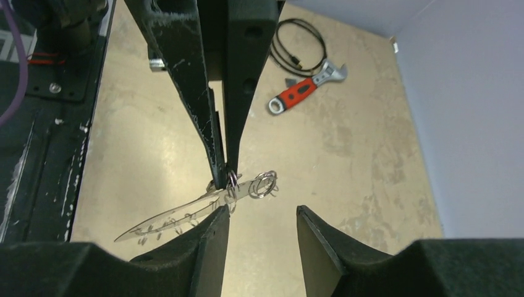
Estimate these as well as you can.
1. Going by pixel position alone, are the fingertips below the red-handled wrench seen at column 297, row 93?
Yep.
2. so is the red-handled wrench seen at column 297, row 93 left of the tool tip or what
Nope.
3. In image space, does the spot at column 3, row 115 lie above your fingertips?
Yep.
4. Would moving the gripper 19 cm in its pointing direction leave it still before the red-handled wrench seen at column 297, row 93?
Yep.
